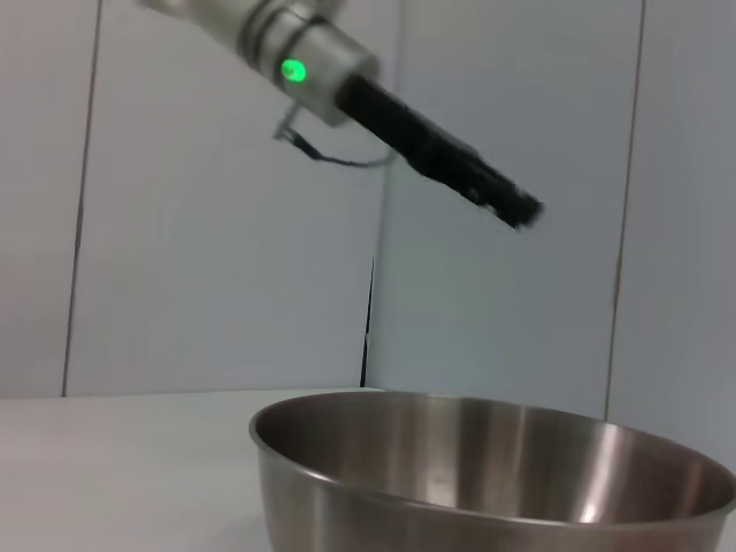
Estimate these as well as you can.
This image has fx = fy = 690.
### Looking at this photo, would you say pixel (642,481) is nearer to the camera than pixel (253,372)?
Yep

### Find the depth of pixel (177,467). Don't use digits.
Fifty-six centimetres

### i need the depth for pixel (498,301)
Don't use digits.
Eighty-seven centimetres

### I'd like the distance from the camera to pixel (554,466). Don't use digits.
Forty-one centimetres

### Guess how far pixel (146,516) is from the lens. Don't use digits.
Forty-five centimetres

